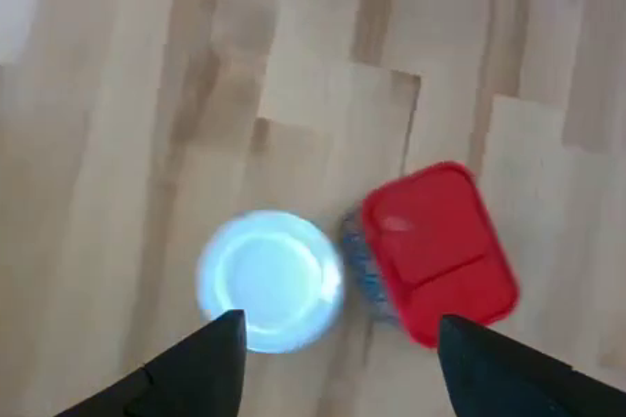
Within the frame, could more equal-width items be lined up side by side to the right of the red cap seen at x=429, y=232 than to its left? -> No.
If every pixel's x is replaced by image width minus x, does the white lid seen at x=269, y=264 then sit to the right or left of the red cap seen at x=429, y=232? -> Right.
